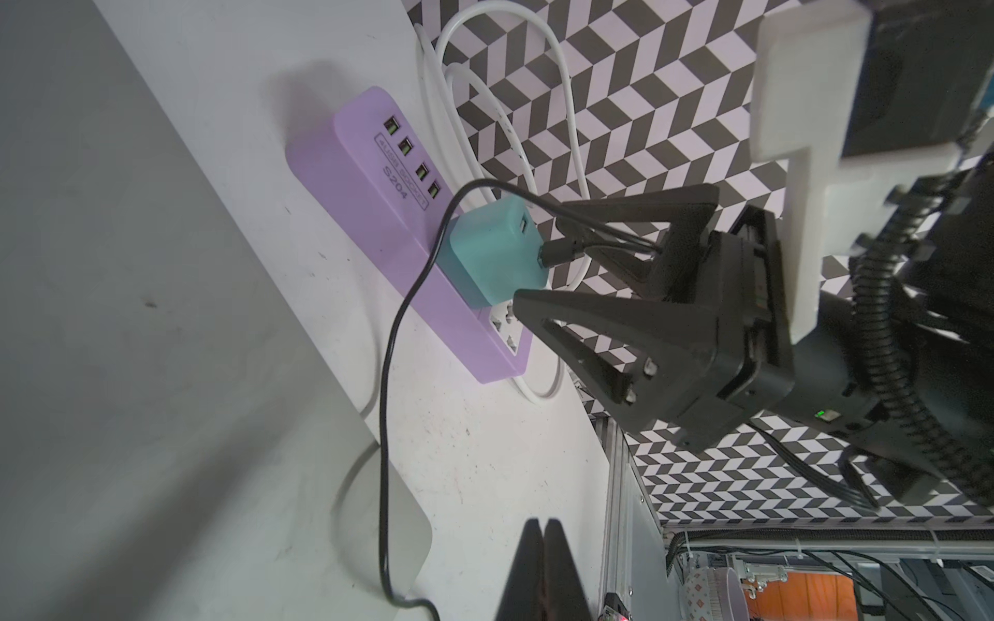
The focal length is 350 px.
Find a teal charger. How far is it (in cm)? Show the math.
Position in the image: (488, 255)
Endpoints: (445, 275), (540, 235)
Size in pixels = √((540 − 445)² + (275 − 235)²) = 103 px
Physical size ≈ 5.5 cm
Distance from the camera = focal length × physical size ÷ size in pixels = 350 × 5.5 ÷ 103 = 18.7 cm
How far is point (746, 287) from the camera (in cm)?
13.5
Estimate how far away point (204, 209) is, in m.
0.115
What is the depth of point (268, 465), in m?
0.115
